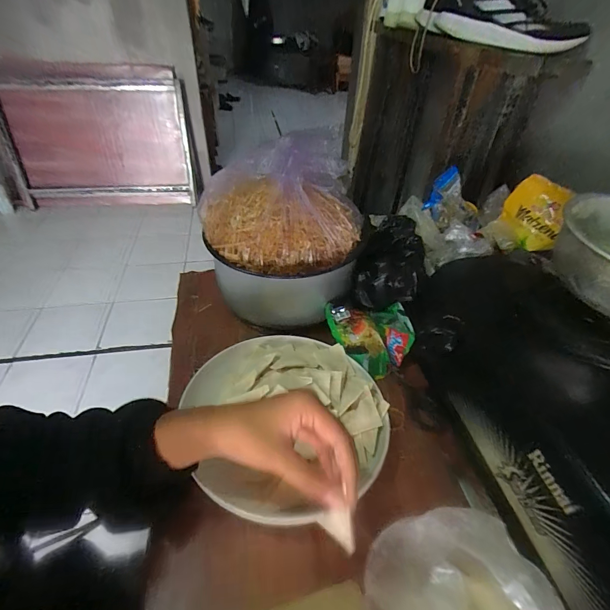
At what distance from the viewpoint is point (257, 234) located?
441 millimetres

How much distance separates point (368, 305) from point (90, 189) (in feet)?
7.731

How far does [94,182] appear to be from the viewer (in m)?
2.186

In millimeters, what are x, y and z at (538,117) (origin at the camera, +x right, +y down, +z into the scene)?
(571, -458, 879)

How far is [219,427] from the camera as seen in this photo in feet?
0.872

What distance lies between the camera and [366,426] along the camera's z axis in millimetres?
383

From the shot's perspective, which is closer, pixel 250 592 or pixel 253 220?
pixel 250 592

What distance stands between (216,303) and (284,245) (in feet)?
0.560

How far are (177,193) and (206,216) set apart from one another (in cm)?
202.9

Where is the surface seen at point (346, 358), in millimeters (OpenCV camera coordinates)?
(52, 67, 447)

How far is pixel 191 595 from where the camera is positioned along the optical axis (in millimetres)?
300

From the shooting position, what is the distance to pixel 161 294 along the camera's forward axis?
185.9 cm

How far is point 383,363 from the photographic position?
0.464 metres

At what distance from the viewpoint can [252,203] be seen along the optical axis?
0.450 meters

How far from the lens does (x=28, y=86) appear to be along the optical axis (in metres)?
1.861

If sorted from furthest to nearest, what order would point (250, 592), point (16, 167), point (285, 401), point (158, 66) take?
point (16, 167) > point (158, 66) > point (250, 592) > point (285, 401)

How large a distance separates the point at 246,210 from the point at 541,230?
467mm

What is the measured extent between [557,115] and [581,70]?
99 millimetres

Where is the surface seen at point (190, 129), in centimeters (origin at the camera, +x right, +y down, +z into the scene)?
(-64.5, -98.5, 202.3)

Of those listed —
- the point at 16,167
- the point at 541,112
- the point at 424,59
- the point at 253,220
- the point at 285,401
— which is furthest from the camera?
the point at 16,167

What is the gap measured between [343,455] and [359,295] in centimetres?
26.7

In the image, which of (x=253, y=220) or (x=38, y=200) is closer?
(x=253, y=220)

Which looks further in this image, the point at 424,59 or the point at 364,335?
the point at 424,59
